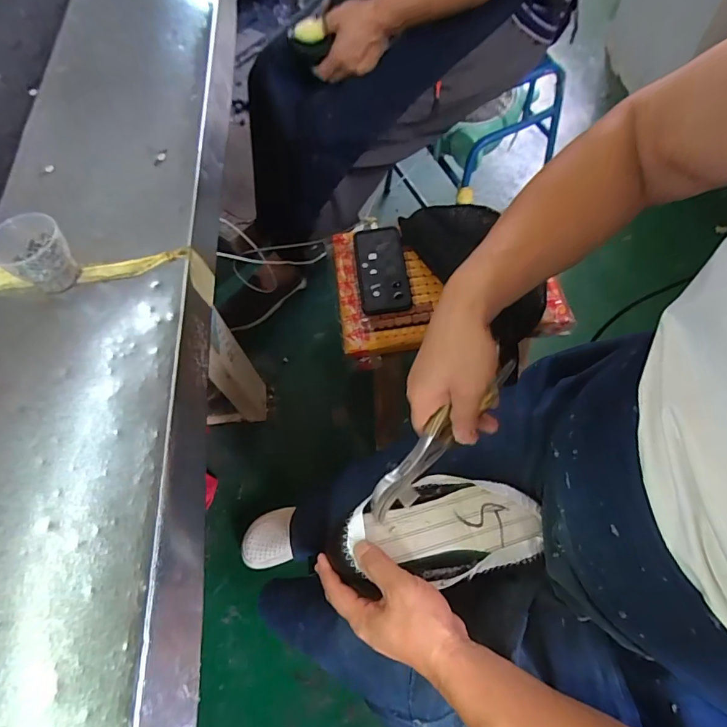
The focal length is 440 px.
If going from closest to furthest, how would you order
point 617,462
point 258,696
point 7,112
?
point 617,462 < point 7,112 < point 258,696

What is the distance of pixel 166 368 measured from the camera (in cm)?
40.3

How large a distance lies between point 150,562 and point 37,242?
0.328m

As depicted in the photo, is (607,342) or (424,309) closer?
(607,342)

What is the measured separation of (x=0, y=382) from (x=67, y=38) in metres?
0.519

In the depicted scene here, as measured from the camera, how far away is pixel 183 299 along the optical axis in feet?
1.446

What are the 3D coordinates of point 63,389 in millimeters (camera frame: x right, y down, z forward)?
(-264, 26, 401)

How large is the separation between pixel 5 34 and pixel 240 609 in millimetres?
1127

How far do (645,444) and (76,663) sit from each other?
0.432 metres

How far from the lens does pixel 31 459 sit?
0.372 metres

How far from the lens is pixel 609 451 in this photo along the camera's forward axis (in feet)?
1.097

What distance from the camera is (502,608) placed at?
1.280ft

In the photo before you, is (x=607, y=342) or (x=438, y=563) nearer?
(x=438, y=563)

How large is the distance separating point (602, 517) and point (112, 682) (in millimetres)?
377

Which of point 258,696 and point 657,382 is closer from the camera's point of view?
point 657,382

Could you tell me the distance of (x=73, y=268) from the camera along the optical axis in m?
0.460

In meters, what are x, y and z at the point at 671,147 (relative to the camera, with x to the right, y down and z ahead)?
(0.220, -0.151, 0.324)

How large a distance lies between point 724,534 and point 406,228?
2.100ft

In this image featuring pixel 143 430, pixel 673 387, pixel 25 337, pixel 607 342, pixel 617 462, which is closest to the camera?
pixel 673 387

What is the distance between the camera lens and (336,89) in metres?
0.885

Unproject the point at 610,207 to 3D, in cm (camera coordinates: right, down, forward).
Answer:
(20.4, -12.5, 37.1)

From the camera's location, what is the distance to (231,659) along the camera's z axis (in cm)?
88.9

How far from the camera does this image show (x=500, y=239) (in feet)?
1.171
